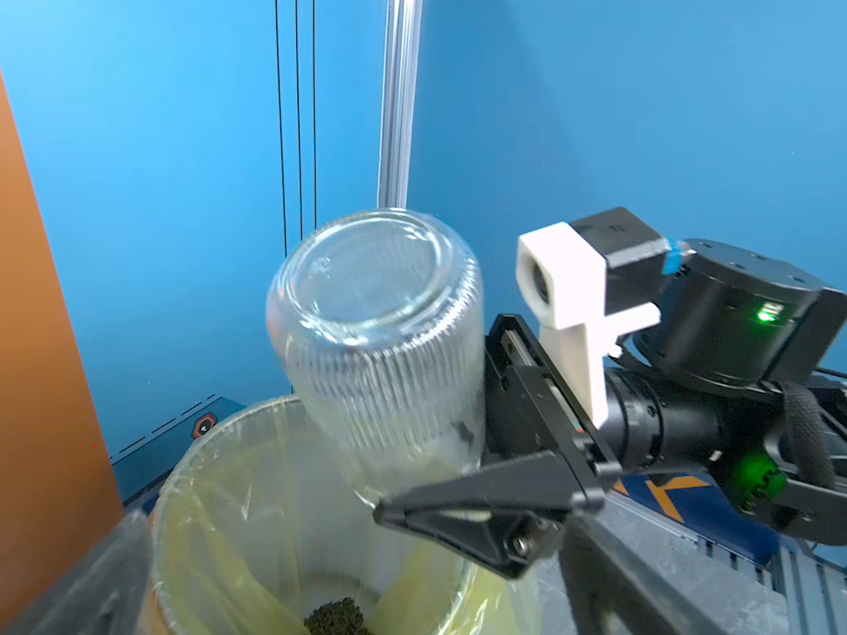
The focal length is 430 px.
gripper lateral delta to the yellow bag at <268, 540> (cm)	left by 9.7
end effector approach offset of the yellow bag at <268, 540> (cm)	23.2
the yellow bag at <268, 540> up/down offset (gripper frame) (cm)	down by 33.2
